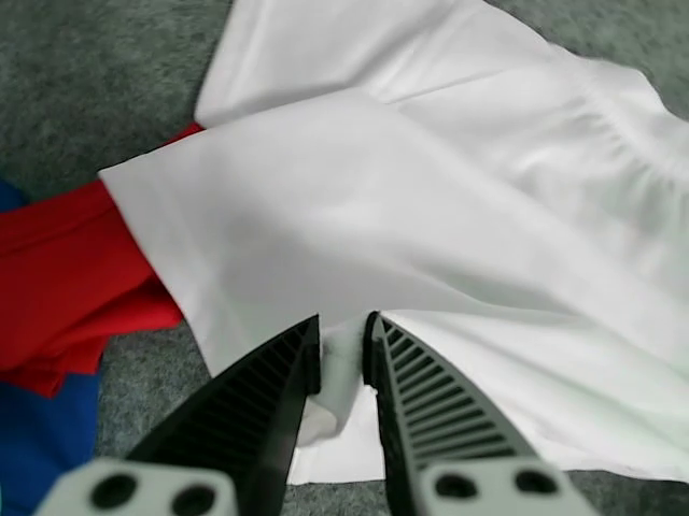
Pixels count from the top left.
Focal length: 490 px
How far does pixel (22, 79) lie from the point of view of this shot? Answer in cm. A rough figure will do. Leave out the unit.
21

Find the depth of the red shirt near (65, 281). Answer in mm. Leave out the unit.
184

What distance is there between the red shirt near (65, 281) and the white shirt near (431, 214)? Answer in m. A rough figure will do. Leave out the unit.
0.14

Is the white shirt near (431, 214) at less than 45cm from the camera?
Yes

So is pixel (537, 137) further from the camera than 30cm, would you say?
No

